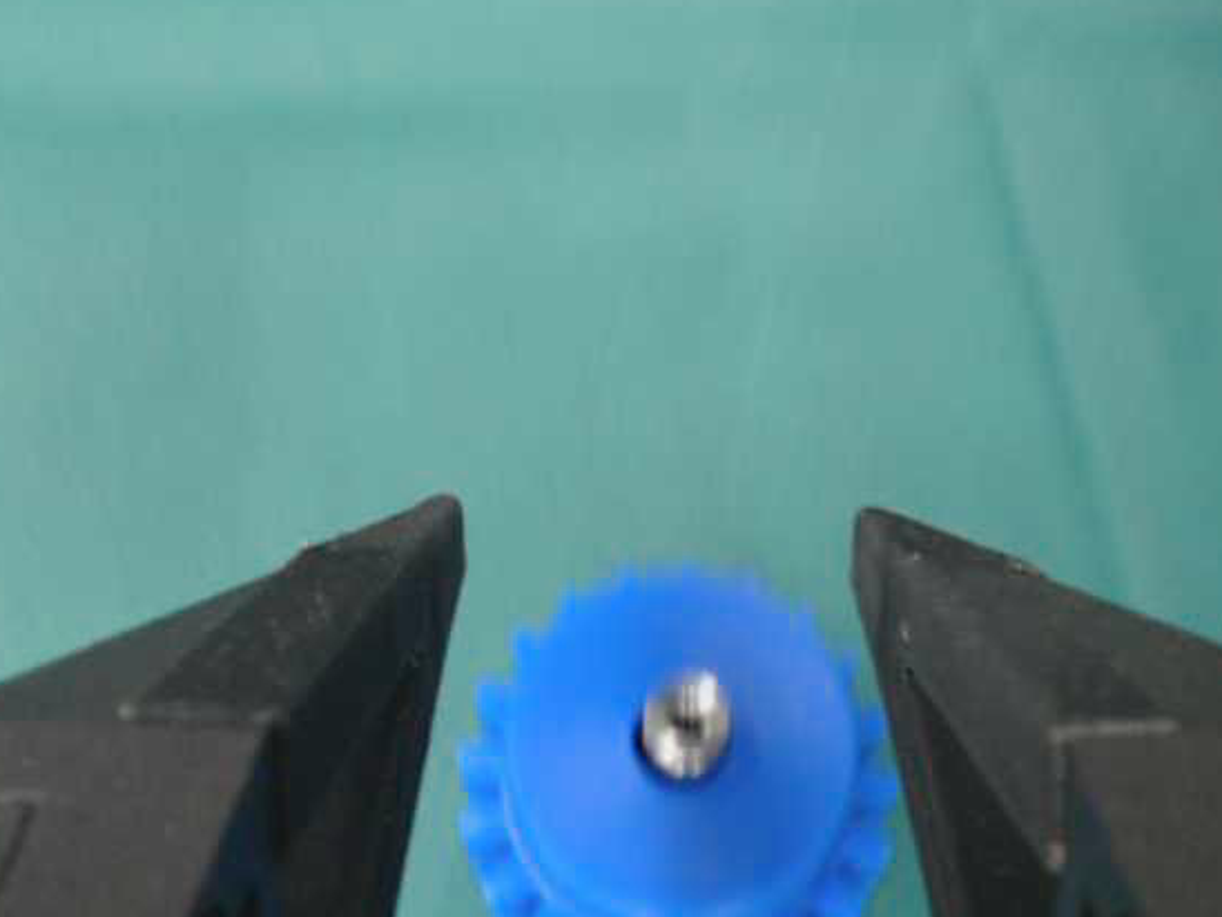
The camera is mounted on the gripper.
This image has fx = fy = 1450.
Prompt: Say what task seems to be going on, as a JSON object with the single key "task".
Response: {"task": "picking up or placing a blue gear"}

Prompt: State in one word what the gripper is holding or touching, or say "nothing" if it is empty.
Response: Nothing

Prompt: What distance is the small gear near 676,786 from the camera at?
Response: 7.7 inches, roughly.

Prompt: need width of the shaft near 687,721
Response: Somewhere near 0.5 inches.

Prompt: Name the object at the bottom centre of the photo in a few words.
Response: A blue toothed gear

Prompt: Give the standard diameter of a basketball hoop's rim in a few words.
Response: 18 inches (about 46 cm)

